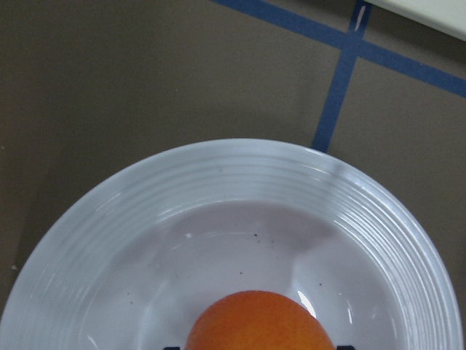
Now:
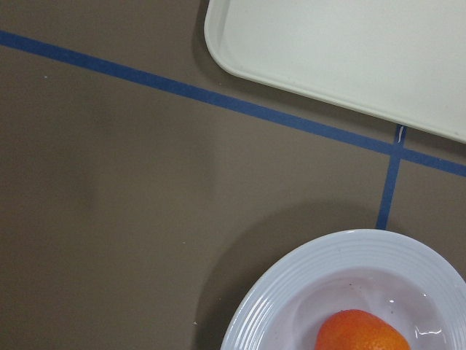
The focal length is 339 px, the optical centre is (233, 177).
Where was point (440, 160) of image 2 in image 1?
[421, 65]
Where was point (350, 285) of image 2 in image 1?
[254, 235]
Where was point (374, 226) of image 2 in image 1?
hidden
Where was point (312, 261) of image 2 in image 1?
[177, 186]
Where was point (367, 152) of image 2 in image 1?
[304, 40]
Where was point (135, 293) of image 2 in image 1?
out of view
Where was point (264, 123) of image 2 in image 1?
out of view
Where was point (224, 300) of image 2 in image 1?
hidden
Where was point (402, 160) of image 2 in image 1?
[359, 59]
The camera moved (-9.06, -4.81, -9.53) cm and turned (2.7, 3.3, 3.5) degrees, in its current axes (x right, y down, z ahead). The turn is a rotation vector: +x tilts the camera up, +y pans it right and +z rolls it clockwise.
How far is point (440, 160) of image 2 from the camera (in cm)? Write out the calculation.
Match in image 1: (421, 65)
Lens distortion: small
With the camera's turn undone = (421, 65) rotated by (-2.7, -3.3, -3.5) degrees = (387, 75)
Disparity in y = 75 - 160 = -85 px
Pixels from centre = 75 - 177 = -102 px
Depth = (focal length * move down - pixels from centre * move ahead) / disparity = (339 * (-4.81) - (-102) * (-9.53)) / (-85) = (-1630.59 - 972.06) / (-85) = -2602.65 / (-85) = 30.6 cm
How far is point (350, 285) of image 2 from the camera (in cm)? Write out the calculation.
Match in image 1: (254, 235)
Lens distortion: small
With the camera's turn undone = (254, 235) rotated by (-2.7, -3.3, -3.5) degrees = (239, 251)
Disparity in x = 239 - 350 = -111 px
Pixels from centre = 239 - 233 = 6 px
Depth = (focal length * move right - pixels from centre * move ahead) / disparity = (339 * (-9.06) - 6 * (-9.53)) / (-111) = (-3071.34 - (-57.18)) / (-111) = -3014.16 / (-111) = 27.2 cm
